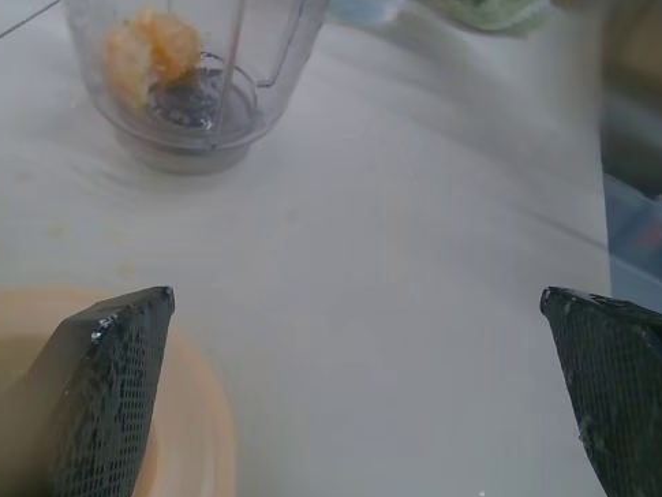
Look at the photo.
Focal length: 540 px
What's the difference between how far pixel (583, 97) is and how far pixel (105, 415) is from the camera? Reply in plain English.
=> Approximately 39.7 centimetres.
